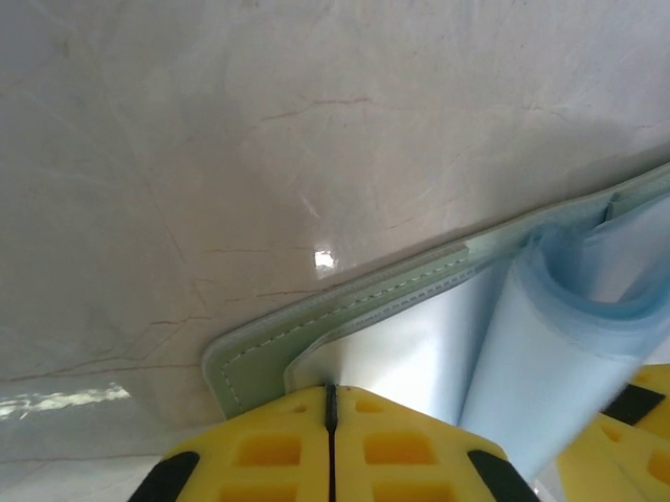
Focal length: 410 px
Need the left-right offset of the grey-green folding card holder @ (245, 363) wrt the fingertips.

Left by 0.017 meters

